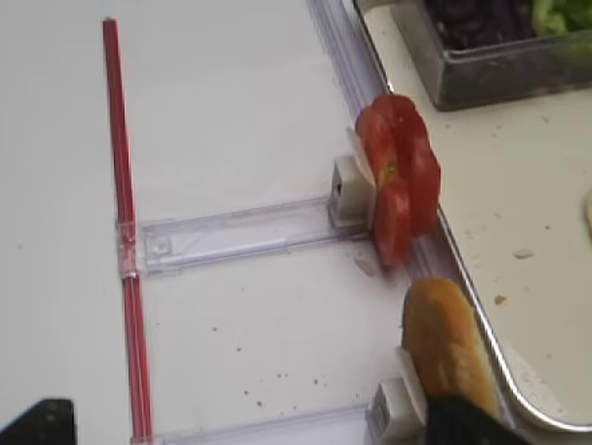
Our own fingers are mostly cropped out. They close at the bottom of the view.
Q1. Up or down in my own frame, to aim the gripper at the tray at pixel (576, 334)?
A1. Go down.

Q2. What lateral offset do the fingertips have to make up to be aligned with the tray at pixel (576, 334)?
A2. Probably 17.9 cm to the right.

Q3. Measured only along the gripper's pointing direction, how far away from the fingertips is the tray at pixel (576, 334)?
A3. About 21.9 cm, forward only.

